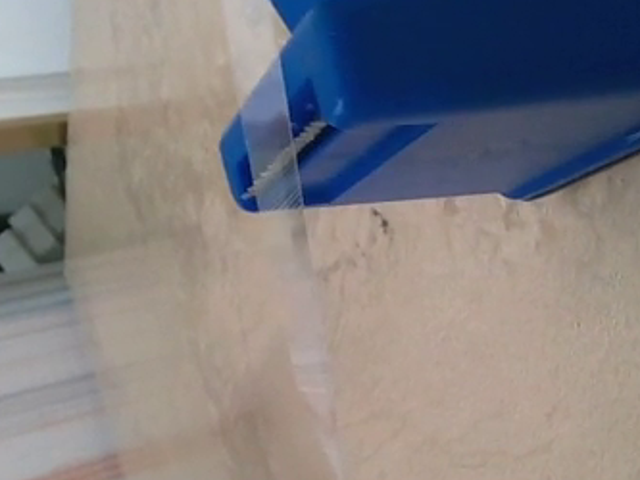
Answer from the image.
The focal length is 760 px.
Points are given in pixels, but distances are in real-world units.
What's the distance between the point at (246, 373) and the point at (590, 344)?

around 23.3 centimetres

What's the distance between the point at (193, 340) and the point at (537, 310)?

around 30.6 centimetres

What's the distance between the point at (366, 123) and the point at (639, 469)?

around 10.0 centimetres

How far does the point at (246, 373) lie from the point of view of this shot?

around 36.0 centimetres

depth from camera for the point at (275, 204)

around 9.5 centimetres

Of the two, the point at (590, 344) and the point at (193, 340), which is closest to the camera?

the point at (590, 344)

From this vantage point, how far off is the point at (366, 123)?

around 8.5 centimetres

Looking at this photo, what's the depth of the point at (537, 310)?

around 16.2 centimetres

